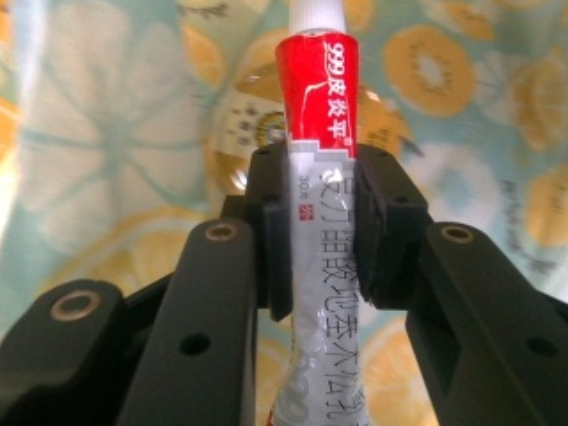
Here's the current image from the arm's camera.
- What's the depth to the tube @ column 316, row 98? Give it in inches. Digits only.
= 3.3
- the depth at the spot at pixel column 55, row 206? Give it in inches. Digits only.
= 5.6
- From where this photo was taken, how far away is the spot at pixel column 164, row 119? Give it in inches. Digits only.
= 6.1
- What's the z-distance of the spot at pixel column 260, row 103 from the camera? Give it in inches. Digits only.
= 5.6
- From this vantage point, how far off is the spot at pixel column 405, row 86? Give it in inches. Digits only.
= 7.1
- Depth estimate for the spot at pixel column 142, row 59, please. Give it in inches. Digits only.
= 6.3
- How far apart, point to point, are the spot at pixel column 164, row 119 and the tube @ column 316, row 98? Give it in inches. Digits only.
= 3.6
